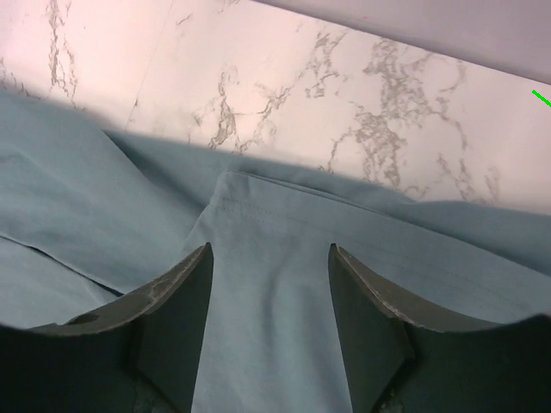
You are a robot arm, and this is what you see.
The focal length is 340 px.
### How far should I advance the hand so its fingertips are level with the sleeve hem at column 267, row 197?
Approx. 6.0 cm.

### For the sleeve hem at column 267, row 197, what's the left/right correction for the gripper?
Left 0.2 cm.

